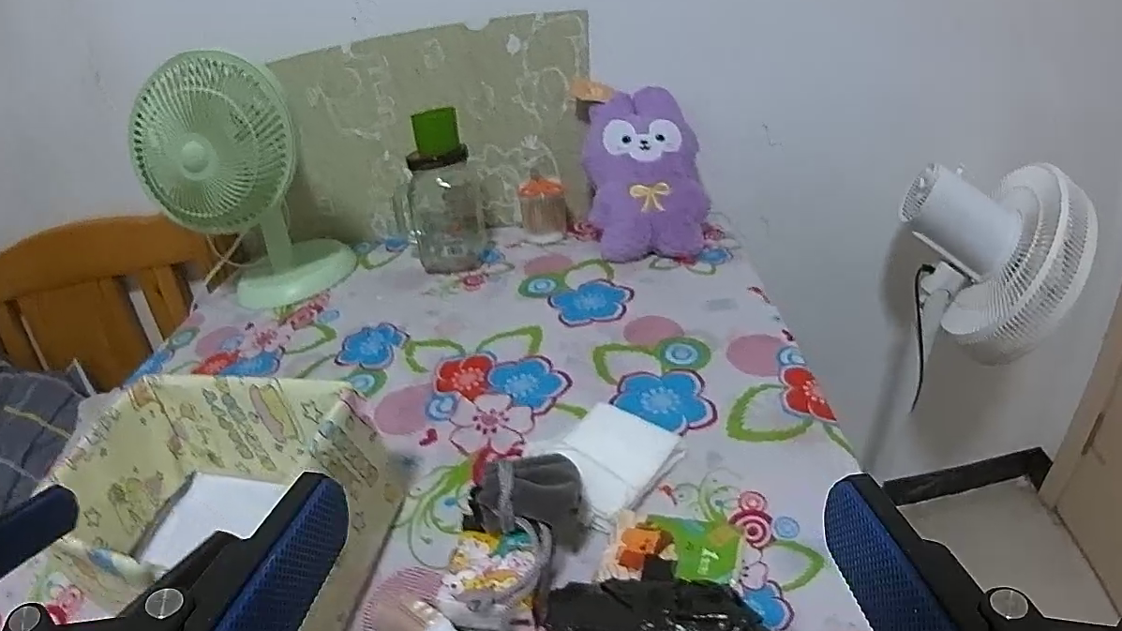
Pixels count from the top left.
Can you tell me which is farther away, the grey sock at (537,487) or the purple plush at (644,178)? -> The purple plush
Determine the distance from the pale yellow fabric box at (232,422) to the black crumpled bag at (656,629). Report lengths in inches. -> 11.8 inches
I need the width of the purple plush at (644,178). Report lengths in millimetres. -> 129 millimetres
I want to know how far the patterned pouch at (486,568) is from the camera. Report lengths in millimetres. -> 278 millimetres
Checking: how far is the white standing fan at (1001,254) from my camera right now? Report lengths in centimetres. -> 59.0 centimetres
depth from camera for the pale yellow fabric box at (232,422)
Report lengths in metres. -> 0.336 metres
